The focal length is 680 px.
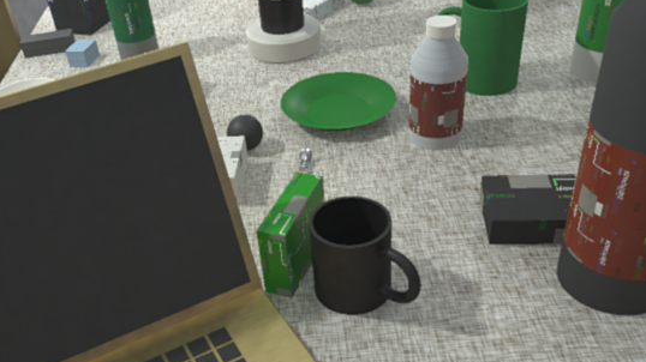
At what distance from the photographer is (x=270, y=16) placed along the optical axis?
0.96 m

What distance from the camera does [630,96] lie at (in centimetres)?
47.1

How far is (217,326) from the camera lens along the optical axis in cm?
56.3

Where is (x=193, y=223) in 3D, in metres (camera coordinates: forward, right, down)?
(0.563, -0.108, 0.036)

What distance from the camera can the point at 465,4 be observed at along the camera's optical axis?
2.727 feet

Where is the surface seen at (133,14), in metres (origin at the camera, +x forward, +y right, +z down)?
(0.957, -0.268, -0.234)

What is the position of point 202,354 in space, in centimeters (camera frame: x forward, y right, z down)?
(53.9, -9.8, 14.0)

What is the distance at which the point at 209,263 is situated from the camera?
1.880 feet

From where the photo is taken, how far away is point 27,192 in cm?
50.1

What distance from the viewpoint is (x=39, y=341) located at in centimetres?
51.8

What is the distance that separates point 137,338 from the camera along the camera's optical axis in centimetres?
55.4

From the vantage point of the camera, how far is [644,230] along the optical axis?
1.701 ft
